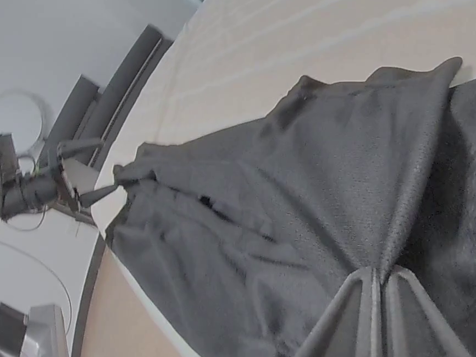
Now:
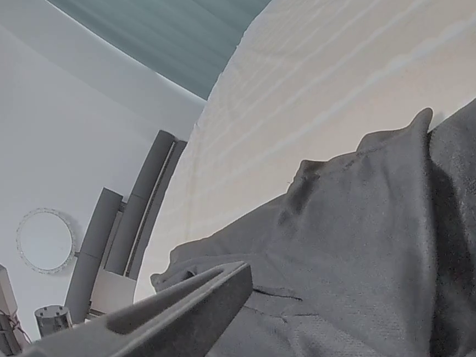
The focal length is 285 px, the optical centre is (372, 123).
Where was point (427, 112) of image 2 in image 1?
[456, 61]
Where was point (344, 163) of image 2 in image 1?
[348, 91]
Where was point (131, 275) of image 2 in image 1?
[95, 166]
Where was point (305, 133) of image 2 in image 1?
[305, 55]
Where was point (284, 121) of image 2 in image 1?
[283, 38]
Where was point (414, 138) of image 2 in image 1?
[435, 86]
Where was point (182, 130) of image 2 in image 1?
[172, 29]
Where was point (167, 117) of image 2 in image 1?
[160, 14]
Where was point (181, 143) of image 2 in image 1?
[167, 42]
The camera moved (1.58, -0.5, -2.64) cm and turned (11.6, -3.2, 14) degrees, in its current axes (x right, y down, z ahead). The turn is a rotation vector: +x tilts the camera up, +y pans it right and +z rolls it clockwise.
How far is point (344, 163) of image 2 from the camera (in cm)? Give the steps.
Same point in image 1: (348, 91)
Lens distortion: small
Corrected for the turn = (348, 91) rotated by (-11.6, 3.2, -14) degrees = (364, 153)
Parallax in x = 364 − 344 = 20 px
Pixels from centre = 364 − 372 = -8 px
Depth = (focal length × move right − pixels from centre × move ahead) ÷ parallax = (285 × 1.58 − (-8) × (-2.64)) ÷ 20 = (450.3 − 21.12) ÷ 20 = 429.18 ÷ 20 = 21.5 cm
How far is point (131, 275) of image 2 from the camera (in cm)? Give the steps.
Same point in image 1: (95, 166)
Lens distortion: too large to triangulate
Depth by eye ≈ 152.8 cm
